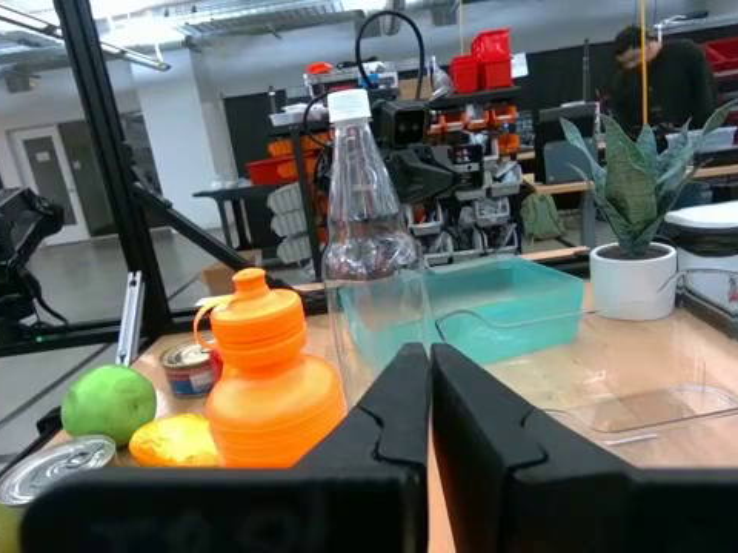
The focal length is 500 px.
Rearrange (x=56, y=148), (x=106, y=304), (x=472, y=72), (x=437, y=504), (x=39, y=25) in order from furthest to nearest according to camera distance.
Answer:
(x=56, y=148) → (x=39, y=25) → (x=106, y=304) → (x=472, y=72) → (x=437, y=504)

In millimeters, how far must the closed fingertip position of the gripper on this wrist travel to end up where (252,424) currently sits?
165

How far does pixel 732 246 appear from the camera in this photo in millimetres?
1765

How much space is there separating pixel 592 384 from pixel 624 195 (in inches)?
8.88

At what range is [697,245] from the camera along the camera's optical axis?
5.920 ft

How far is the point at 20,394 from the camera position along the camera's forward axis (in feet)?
7.996

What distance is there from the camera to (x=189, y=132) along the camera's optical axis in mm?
4602

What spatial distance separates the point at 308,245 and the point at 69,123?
123.10 inches

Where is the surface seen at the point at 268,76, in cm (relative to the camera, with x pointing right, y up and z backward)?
(-90.5, 180.7, -450.1)

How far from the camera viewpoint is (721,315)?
0.537 meters

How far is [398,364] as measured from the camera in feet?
0.302

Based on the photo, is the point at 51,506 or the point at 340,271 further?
the point at 340,271

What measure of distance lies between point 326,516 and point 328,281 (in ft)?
1.210

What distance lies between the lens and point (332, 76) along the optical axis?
3469 millimetres

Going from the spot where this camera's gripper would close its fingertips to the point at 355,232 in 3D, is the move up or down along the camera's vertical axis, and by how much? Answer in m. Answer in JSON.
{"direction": "up", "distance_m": 0.053}

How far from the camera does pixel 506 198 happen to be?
221.7 cm

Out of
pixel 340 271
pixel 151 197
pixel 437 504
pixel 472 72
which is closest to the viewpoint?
pixel 437 504

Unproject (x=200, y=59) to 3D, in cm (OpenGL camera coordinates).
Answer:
(-151.7, 196.3, -450.7)

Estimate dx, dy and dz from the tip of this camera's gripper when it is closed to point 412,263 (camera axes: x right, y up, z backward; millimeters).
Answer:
(23, 29, -286)

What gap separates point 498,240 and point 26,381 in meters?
2.489

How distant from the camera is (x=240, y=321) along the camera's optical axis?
0.241 m

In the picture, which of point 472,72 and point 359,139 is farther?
point 472,72

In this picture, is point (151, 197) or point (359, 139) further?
point (151, 197)

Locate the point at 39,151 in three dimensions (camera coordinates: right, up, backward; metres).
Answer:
(-2.990, 1.137, -4.531)

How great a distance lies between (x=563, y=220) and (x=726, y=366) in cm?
335.7

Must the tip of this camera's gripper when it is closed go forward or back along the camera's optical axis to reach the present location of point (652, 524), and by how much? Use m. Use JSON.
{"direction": "back", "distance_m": 0.074}

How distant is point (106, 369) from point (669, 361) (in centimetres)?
54.9
